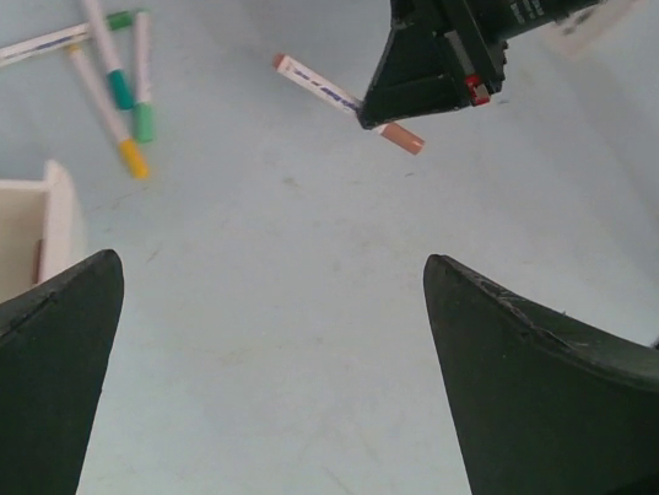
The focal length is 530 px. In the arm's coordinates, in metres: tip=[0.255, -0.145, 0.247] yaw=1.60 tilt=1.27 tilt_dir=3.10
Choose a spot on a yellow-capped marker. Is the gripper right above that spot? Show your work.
Yellow-capped marker: pixel (133, 157)
Spot straight below the gripper: (202, 354)
Error right in the image ≈ -0.060 m
Error up in the image ≈ 0.141 m
Image right, in the arm's axes = (cos(yaw), sin(yaw)) = (cos(1.60), sin(1.60)) = (-0.029, 1.000)
Image up, in the arm's axes = (-sin(yaw), cos(yaw)) = (-1.000, -0.029)
Move = error right × image right + error up × image up = -0.060 × (-0.029, 1.000) + 0.141 × (-1.000, -0.029) = (-0.139, -0.064) m
Goal = tip + move = (0.255, -0.145) + (-0.139, -0.064) = (0.116, -0.209) m
Distance to move = √((-0.139)² + (-0.064)²) = 0.153 m
Lined up (within 0.02 m)? 0.153 ≥ 0.02, so no
